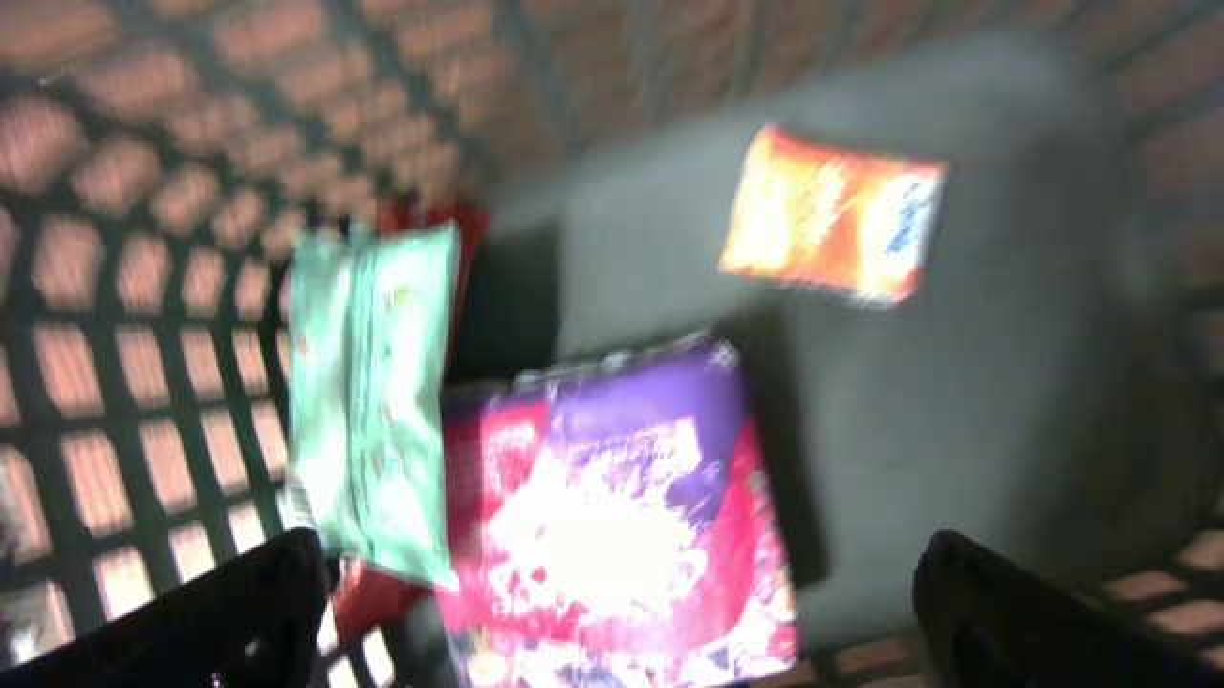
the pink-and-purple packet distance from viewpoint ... 222 millimeters
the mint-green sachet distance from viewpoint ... 236 millimeters
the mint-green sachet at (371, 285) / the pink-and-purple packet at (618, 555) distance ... 136 millimeters
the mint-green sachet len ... 123 millimeters
